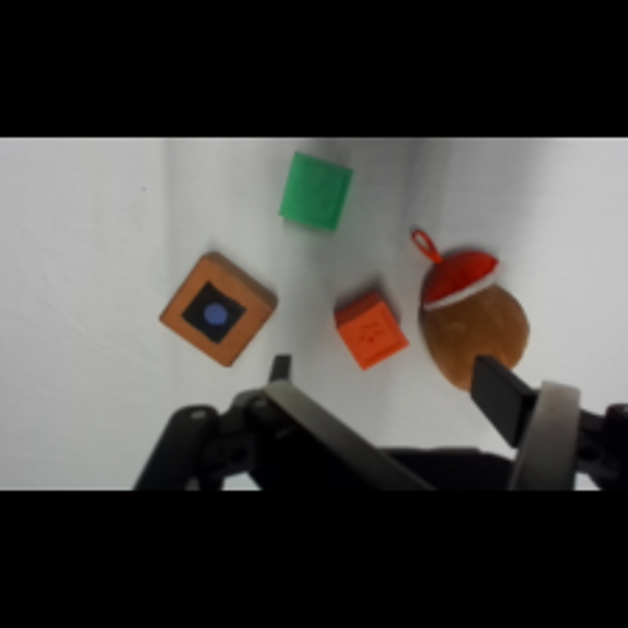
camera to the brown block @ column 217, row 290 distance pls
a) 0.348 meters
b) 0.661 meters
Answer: a)
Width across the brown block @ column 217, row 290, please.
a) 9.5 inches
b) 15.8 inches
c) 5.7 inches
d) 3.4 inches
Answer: d)
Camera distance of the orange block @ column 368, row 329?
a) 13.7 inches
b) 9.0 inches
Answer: a)
